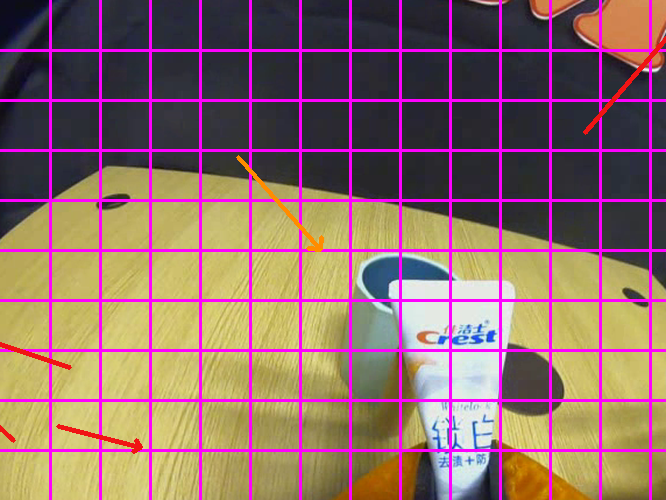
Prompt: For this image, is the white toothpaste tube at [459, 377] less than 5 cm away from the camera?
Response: no

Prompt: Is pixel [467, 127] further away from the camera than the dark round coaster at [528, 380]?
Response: yes

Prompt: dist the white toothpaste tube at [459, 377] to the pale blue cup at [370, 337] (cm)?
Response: 14.3 cm

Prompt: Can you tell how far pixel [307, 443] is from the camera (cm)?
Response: 23.4 cm

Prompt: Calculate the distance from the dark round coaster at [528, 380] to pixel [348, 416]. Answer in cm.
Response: 17.8 cm

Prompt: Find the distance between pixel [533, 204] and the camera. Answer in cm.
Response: 54.0 cm

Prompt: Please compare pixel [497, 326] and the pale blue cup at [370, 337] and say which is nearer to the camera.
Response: pixel [497, 326]

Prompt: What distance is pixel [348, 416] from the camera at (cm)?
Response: 25.9 cm

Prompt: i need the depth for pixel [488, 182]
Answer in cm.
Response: 54.1 cm

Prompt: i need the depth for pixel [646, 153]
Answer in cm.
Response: 41.6 cm

